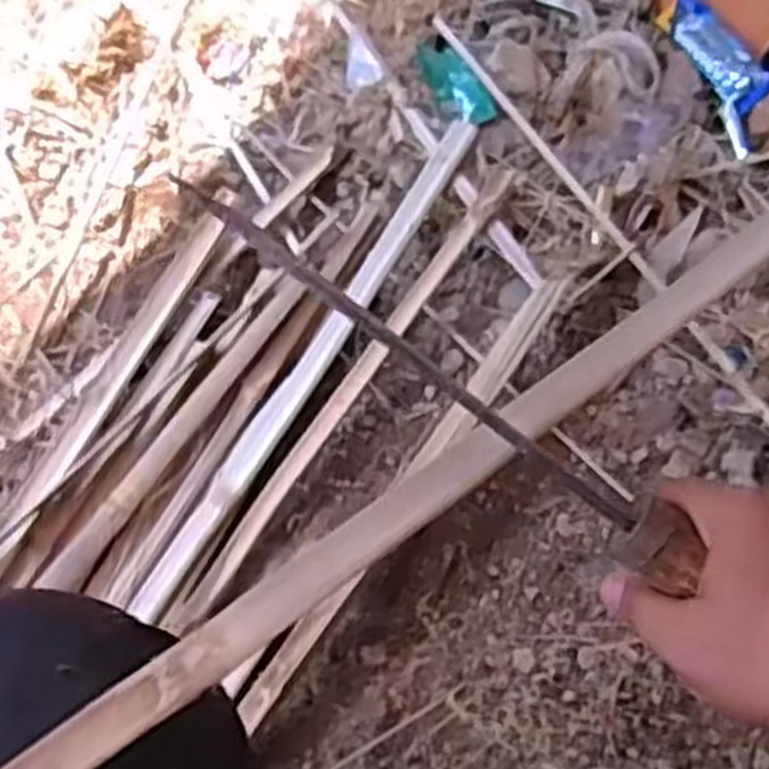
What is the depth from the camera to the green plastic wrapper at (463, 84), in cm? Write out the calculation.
Edges: (421, 44), (484, 126)
Actual span across the line of sight ≈ 10.7 cm
Apparent span = sqrt((484 - 421)^2 + (126 - 44)^2) = 103 px
Focal length ≈ 1040 px
Distance = focal length * actual span / apparent span = 1040 * 10.7 / 103 = 108.0 cm
